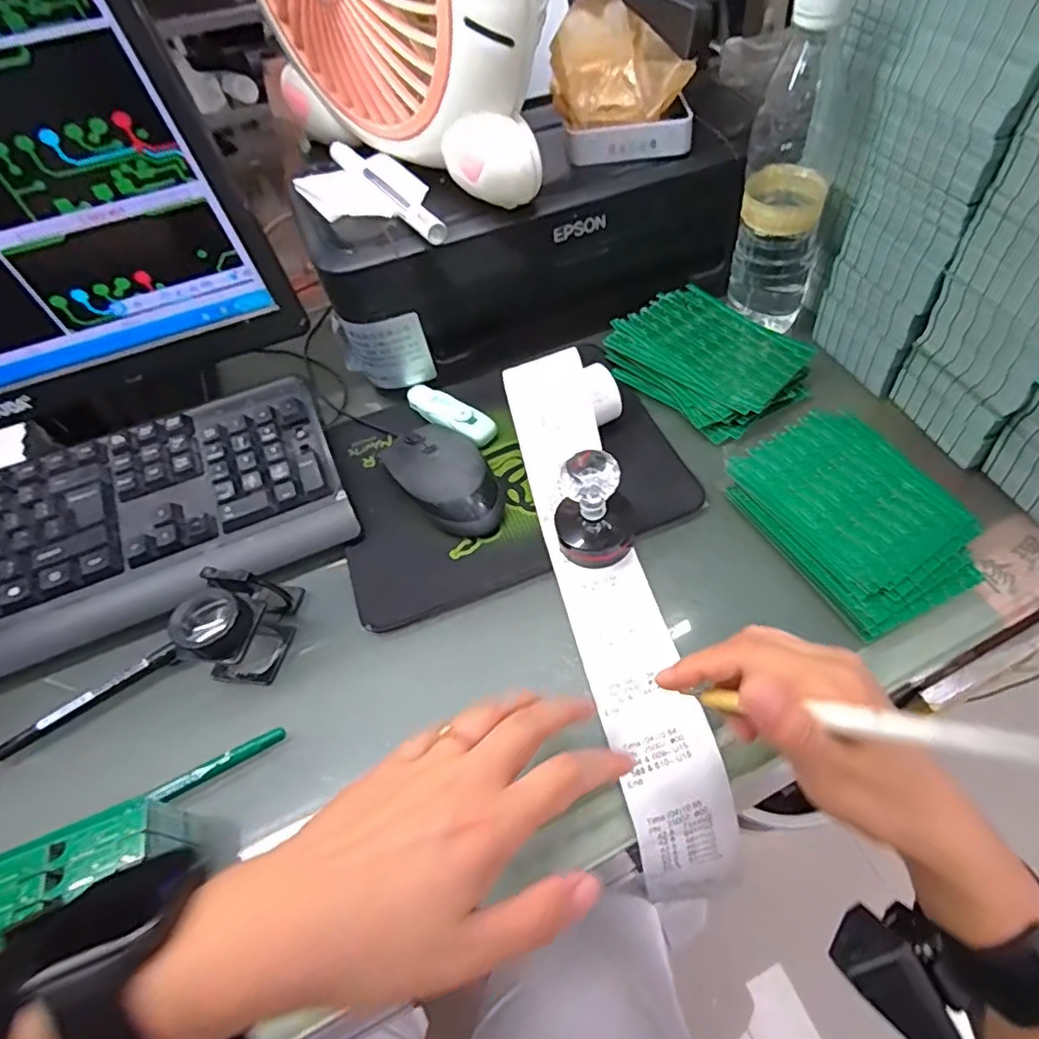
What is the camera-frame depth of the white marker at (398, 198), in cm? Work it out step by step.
Edges: (332, 143), (446, 241)
Actual span parallel to the image plane ≈ 10.9 cm
Span in pixels = √((446 - 332)² + (241 - 143)²) = 150 px
Focal length ≈ 590 px
Depth = focal length · actual span / span in pixels = 590 · 10.9 / 150 = 42.9 cm
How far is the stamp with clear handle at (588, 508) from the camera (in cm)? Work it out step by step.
Edges: (579, 451), (599, 568)
Actual span parallel to the image plane ≈ 7.6 cm
Span in pixels = √((599 - 579)² + (568 - 451)²) = 119 px
Depth = focal length · actual span / span in pixels = 590 · 7.6 / 119 = 37.7 cm
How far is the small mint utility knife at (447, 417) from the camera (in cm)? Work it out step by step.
Edges: (407, 392), (496, 436)
Actual span parallel to the image plane ≈ 8.0 cm
Span in pixels = √((496 - 407)² + (436 - 392)²) = 99 px
Depth = focal length · actual span / span in pixels = 590 · 8.0 / 99 = 47.7 cm
